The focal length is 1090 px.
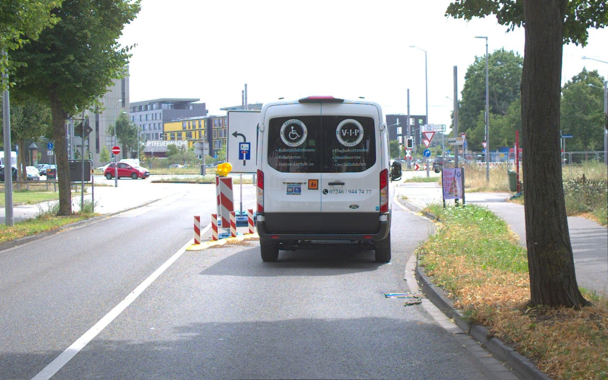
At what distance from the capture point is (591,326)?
28.4ft

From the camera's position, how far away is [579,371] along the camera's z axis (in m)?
7.26

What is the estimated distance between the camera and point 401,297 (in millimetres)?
12821

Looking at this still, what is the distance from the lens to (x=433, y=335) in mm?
9758

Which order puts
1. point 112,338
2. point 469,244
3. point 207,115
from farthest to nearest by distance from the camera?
1. point 207,115
2. point 469,244
3. point 112,338

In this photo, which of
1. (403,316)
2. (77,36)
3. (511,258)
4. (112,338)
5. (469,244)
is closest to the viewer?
(112,338)

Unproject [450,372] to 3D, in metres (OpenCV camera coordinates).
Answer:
(1.10, 1.37, 8.01)

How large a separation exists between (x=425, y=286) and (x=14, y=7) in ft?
37.5

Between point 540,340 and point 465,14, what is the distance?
421 cm

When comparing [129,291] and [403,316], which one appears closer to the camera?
[403,316]

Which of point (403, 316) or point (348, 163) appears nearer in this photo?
point (403, 316)

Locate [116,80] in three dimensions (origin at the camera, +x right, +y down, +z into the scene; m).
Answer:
(-5.18, -2.93, 30.37)

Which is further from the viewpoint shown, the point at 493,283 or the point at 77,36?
the point at 77,36

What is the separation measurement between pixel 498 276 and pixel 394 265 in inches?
128

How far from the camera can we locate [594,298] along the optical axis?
10638mm

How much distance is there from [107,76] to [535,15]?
876 inches

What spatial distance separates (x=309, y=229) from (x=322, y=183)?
0.67 m

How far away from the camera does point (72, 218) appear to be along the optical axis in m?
30.5

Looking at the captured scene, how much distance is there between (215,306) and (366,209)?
4.17 meters

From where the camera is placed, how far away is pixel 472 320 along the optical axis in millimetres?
9921

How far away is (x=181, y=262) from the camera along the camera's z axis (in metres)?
16.7

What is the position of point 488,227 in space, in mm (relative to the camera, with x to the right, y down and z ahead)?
(3991, 885, 23216)

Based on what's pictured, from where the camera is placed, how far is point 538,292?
11515mm
